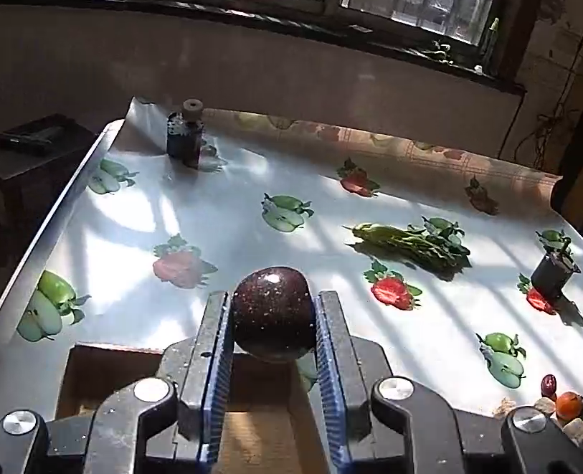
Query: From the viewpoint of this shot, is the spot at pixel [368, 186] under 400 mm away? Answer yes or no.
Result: no
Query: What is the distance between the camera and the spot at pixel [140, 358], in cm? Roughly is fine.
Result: 36
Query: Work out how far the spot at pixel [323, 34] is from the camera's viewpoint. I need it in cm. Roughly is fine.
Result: 123
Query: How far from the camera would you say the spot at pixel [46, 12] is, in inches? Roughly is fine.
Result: 42
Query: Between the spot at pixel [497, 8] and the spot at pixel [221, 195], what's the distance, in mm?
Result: 1293
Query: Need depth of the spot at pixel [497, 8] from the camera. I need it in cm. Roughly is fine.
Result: 129
